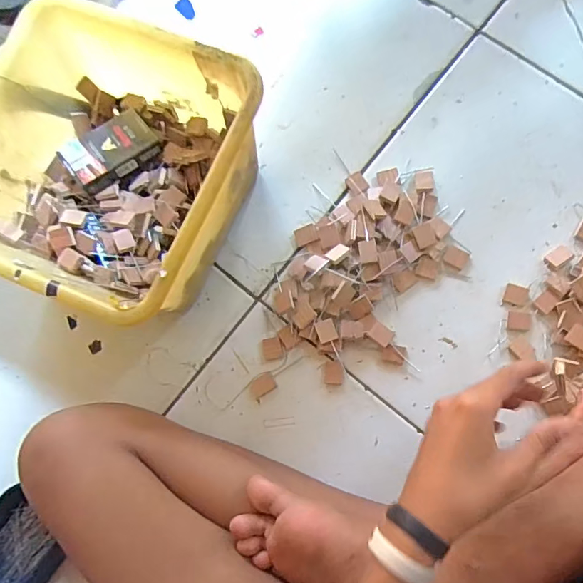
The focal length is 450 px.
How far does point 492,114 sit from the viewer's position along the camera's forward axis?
0.521m

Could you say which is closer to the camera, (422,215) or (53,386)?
(422,215)

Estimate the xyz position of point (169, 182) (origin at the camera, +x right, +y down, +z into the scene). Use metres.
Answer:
(-0.126, -0.110, 0.541)

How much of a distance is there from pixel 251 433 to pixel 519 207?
0.381m

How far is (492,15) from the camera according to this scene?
0.554 m

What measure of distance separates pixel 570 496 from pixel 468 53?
48.9 cm

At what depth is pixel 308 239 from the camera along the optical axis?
1.725 ft

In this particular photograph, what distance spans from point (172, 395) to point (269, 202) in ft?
0.803

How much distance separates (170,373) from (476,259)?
35.9 cm

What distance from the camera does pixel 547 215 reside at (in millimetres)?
474

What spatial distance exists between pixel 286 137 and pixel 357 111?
87 mm

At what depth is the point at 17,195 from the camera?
0.554 meters

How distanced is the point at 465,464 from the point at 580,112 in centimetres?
43.1

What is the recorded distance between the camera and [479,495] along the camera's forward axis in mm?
270

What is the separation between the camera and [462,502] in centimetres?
26.9

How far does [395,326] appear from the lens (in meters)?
0.479

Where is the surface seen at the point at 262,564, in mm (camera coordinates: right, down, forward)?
(-25, 244, 376)

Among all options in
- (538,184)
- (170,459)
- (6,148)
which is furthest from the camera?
(6,148)

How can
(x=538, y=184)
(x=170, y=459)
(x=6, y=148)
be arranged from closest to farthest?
(x=170, y=459) → (x=538, y=184) → (x=6, y=148)

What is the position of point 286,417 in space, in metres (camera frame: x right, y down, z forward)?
(-0.003, 0.140, 0.484)

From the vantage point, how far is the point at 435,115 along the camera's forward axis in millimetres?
537

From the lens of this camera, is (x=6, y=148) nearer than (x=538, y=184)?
No
